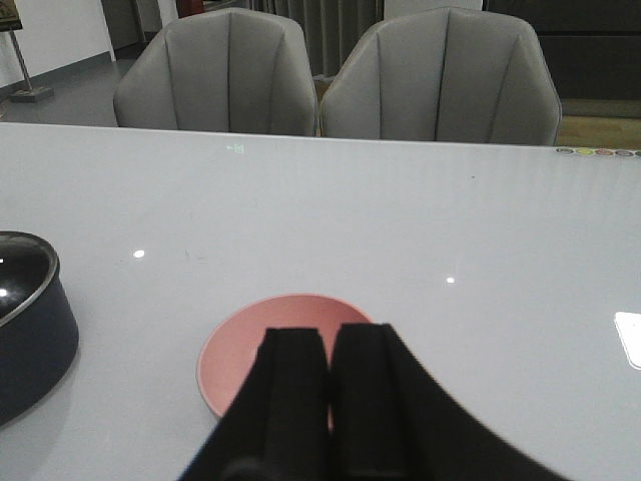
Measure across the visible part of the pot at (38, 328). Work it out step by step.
Physical size ≈ 14.5 cm
Opposite edges: (39, 237), (39, 400)
Apparent size = 400 - 237 = 163 px
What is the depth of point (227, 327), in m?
0.39
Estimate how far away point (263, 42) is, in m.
1.13
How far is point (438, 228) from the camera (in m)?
0.60
